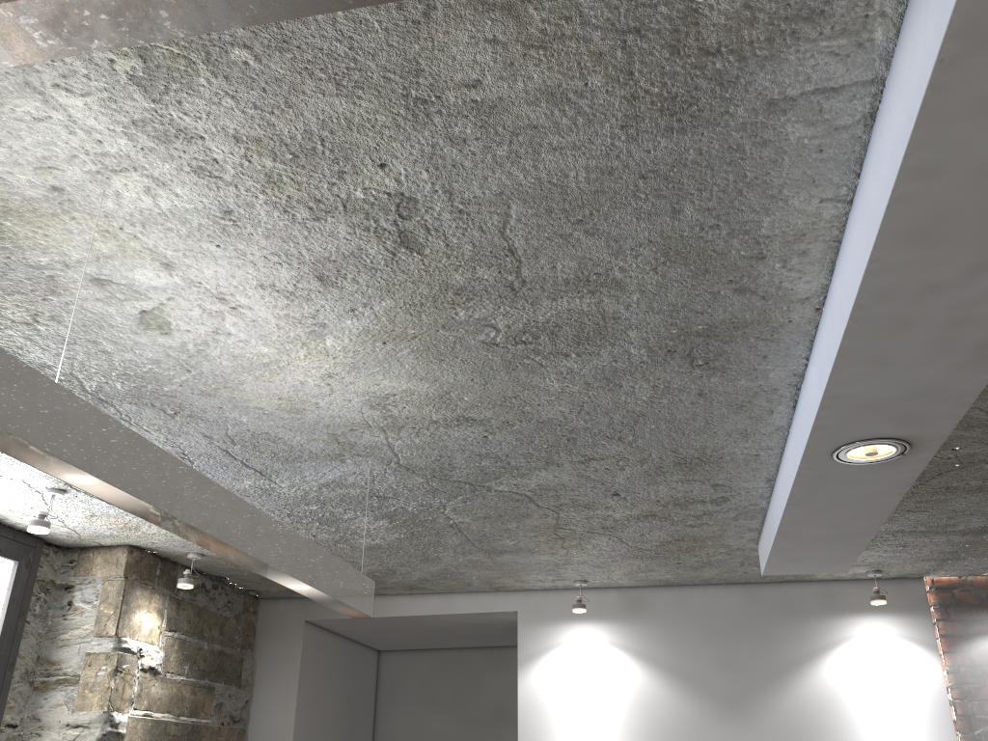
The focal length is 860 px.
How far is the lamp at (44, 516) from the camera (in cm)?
322.1
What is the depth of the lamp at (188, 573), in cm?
414.2
